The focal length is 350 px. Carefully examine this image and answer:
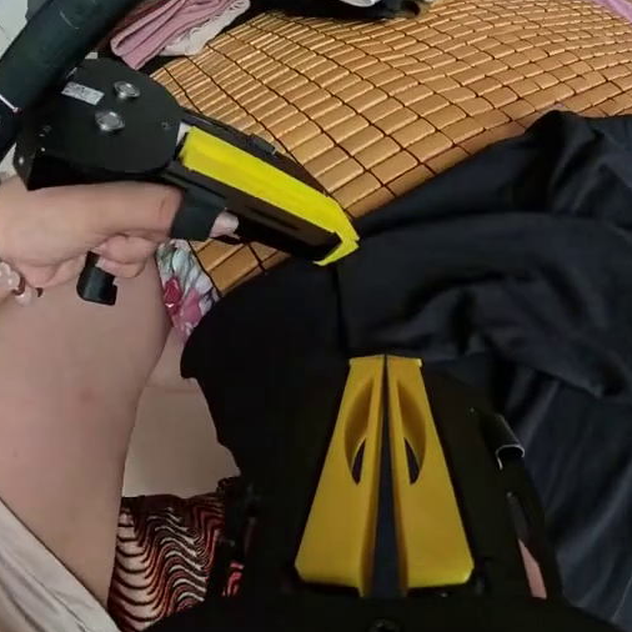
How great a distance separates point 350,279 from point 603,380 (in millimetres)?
188

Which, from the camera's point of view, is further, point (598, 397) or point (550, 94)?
point (550, 94)

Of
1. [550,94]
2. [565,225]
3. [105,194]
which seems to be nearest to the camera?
[105,194]

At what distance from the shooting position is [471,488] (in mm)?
63

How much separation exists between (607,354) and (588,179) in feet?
0.458

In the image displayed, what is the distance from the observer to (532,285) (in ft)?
0.688

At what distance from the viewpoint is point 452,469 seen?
7.0 cm

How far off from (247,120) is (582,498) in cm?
46.1

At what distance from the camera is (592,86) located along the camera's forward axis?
0.293 m

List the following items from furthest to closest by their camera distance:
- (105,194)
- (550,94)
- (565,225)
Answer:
(550,94) > (565,225) > (105,194)

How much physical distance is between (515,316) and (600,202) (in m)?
0.124

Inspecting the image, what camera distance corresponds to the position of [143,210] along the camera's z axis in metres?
0.133

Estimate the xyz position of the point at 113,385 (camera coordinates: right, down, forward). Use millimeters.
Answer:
(-184, 56, 290)

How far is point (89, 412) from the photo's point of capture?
0.260 metres

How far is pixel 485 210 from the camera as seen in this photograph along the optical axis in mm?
245

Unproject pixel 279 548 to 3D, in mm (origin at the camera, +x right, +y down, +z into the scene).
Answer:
(-9, 44, 59)

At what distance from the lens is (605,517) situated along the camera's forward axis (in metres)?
0.144

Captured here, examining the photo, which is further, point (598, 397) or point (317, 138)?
point (317, 138)

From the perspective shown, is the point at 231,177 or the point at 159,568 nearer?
the point at 231,177

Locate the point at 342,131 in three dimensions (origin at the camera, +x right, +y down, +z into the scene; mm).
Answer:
(20, -180, 323)

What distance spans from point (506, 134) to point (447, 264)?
171mm

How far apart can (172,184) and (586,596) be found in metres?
0.317

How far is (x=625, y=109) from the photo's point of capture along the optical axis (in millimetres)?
271
